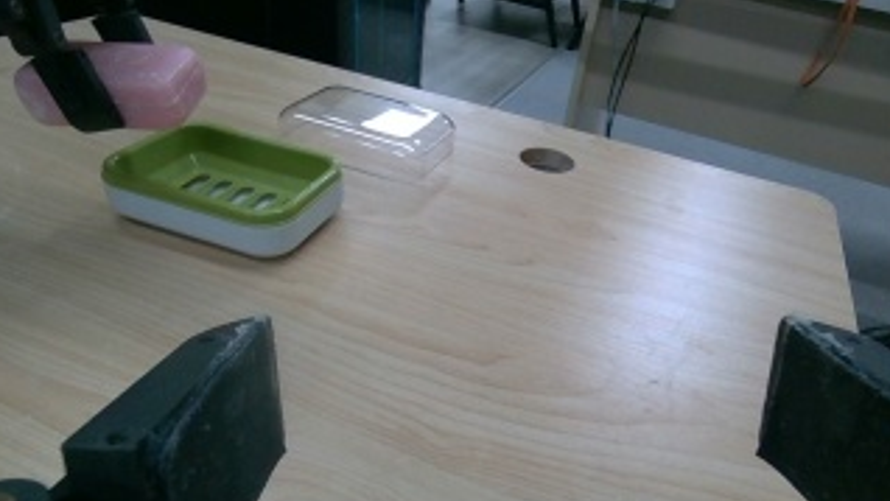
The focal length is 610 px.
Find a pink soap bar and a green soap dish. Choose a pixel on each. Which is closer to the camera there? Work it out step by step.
Pink soap bar: pixel (155, 74), depth ≈ 30.4 cm
Green soap dish: pixel (244, 183), depth ≈ 41.8 cm
Depths: 30.4 < 41.8
Closer to the camera: pink soap bar
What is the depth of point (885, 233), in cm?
187.4
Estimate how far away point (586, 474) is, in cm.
27.5
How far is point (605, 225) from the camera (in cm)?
45.1
